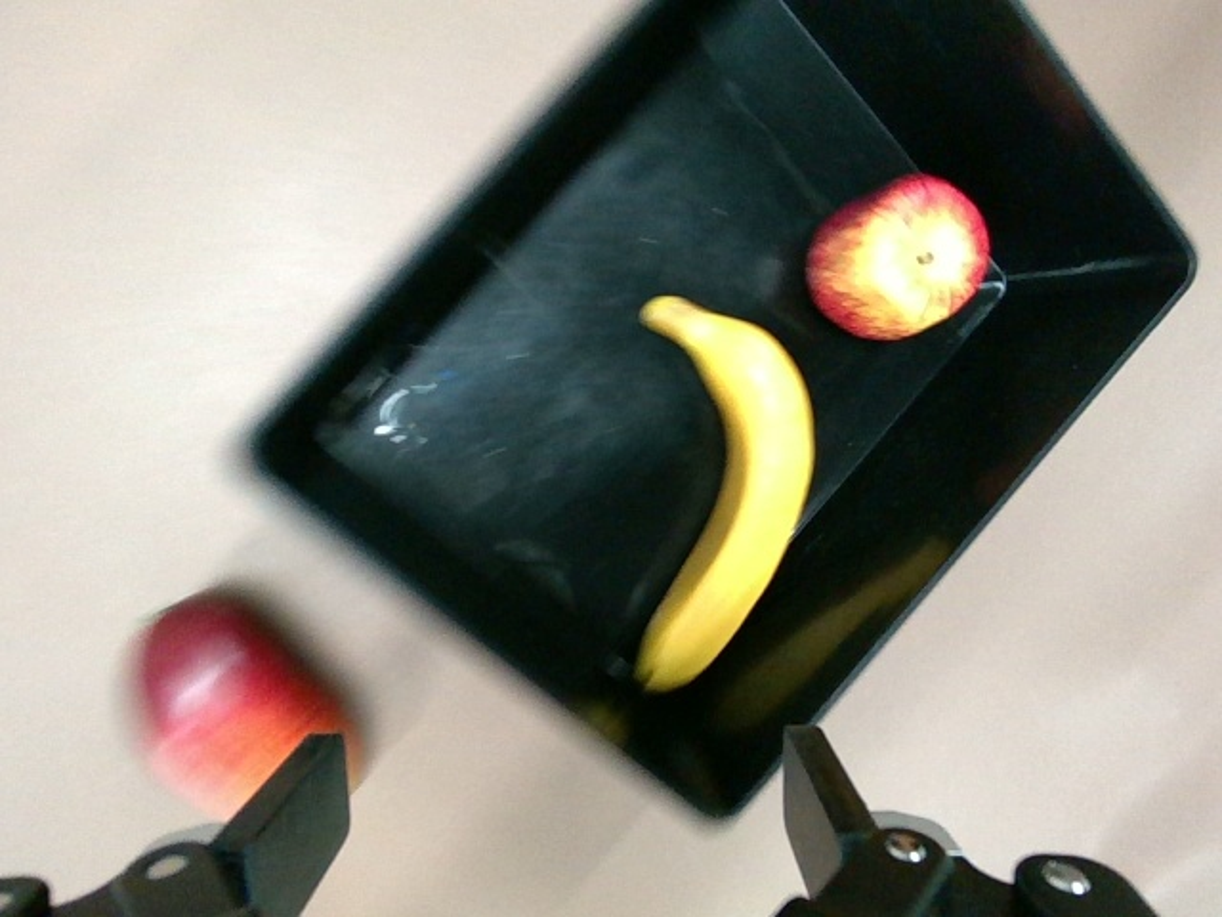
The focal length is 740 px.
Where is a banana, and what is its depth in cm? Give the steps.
Pixel: (753, 381)
Endpoints: (724, 647), (728, 318)
Span in pixels = √((728 - 724)² + (647 - 318)²) = 329 px
True span ≈ 15.9 cm
Distance = focal length × true span / span in pixels = 740 × 15.9 / 329 = 35.8 cm
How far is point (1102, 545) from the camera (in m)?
0.448
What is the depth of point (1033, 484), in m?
0.431
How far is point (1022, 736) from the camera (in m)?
0.456
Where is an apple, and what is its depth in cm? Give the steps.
Pixel: (898, 258)
Endpoints: (867, 196), (932, 326)
Span in pixels = √((932 - 867)² + (326 - 196)²) = 145 px
True span ≈ 6.4 cm
Distance = focal length × true span / span in pixels = 740 × 6.4 / 145 = 32.7 cm
